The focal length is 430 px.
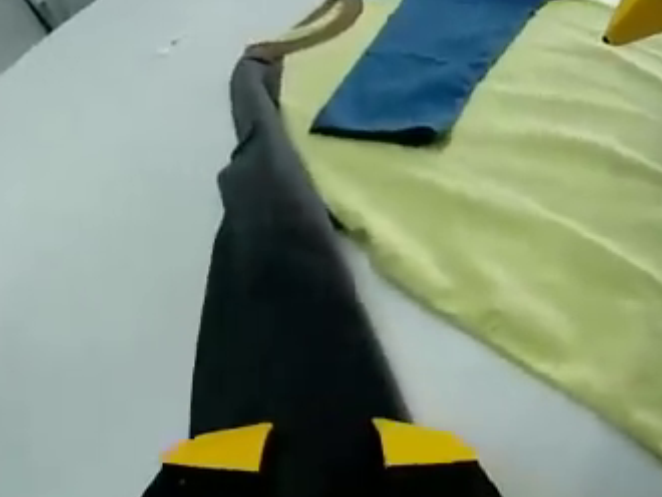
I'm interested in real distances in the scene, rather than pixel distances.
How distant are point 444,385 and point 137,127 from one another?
12.60 inches

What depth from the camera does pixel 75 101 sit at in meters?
0.421

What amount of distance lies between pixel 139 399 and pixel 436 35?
0.328 metres

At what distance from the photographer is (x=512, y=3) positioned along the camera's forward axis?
0.311 m

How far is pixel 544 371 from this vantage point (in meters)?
0.157

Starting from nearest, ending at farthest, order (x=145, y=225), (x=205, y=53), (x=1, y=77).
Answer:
(x=145, y=225), (x=205, y=53), (x=1, y=77)

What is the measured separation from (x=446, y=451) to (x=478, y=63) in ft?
0.876

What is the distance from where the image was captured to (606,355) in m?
0.153

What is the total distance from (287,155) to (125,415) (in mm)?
173

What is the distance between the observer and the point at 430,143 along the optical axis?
0.788 ft

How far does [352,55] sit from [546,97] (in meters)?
0.153

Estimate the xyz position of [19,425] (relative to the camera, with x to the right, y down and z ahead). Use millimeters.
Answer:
(-191, 113, 195)

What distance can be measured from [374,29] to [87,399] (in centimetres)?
35.0

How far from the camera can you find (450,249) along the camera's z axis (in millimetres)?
198

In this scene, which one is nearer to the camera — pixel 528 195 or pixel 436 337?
pixel 436 337

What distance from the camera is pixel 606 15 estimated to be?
289 millimetres

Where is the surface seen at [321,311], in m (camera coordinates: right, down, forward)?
(-0.004, 0.027, 0.181)

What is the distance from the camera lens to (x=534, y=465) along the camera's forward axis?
0.139 meters

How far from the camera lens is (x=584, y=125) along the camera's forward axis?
0.735 ft

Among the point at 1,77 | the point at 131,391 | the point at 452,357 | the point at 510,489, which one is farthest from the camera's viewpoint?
the point at 1,77

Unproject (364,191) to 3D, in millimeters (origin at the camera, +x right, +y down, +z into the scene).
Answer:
(18, -31, 227)

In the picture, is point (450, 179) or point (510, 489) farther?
point (450, 179)
